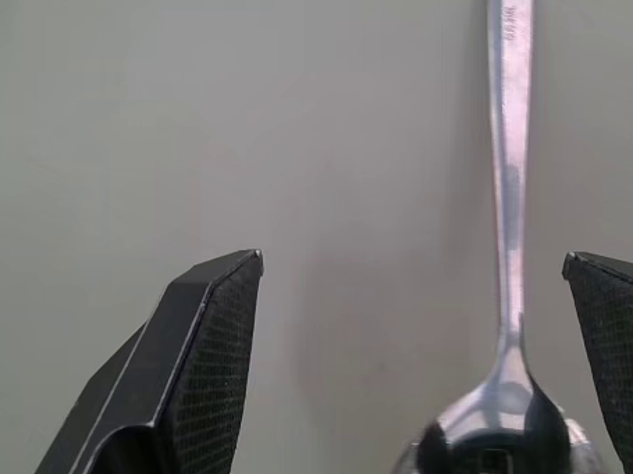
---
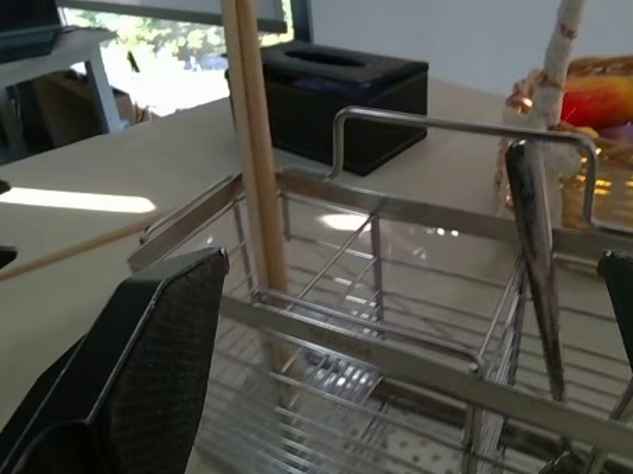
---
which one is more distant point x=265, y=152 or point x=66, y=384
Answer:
point x=265, y=152
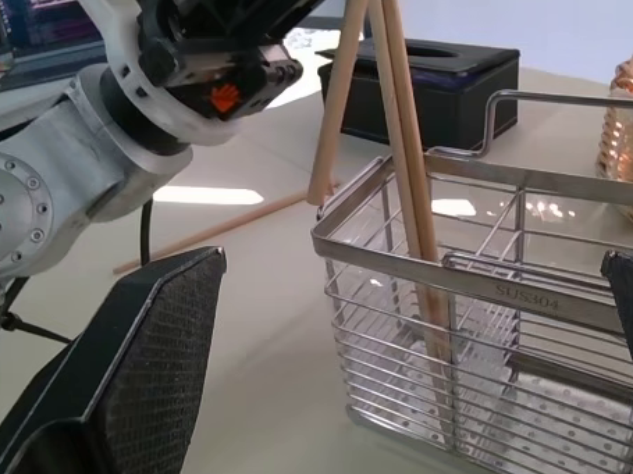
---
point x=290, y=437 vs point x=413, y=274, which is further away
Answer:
point x=290, y=437
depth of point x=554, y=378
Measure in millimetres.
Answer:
approx. 298 millimetres
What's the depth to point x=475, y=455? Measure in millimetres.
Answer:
approx. 285 millimetres
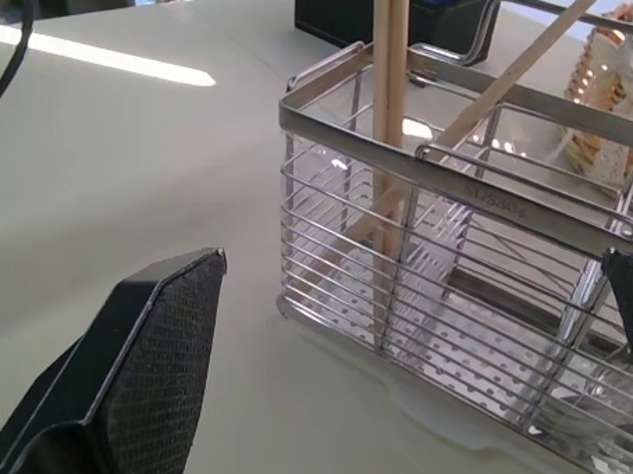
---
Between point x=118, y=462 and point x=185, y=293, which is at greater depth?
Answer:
point x=185, y=293
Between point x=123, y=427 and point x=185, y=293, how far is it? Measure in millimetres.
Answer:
approx. 26 millimetres
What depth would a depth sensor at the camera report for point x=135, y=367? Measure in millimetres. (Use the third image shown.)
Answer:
approx. 66 millimetres
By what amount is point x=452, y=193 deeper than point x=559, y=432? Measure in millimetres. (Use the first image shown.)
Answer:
approx. 35 millimetres
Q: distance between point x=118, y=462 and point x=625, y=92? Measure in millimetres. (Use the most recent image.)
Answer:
approx. 424 millimetres
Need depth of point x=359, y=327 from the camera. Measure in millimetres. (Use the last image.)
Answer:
approx. 291 millimetres
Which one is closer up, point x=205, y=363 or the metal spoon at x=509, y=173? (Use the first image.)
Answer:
point x=205, y=363
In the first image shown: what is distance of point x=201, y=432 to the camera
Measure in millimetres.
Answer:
approx. 68 millimetres
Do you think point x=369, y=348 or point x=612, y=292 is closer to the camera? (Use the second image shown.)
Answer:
point x=612, y=292
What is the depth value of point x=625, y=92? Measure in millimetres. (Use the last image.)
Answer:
approx. 383 millimetres
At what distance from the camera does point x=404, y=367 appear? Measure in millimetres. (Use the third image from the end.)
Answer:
approx. 172 millimetres
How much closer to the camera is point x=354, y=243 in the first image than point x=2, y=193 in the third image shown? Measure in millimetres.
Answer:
90 millimetres
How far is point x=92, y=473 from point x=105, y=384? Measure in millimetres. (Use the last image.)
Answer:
approx. 10 millimetres
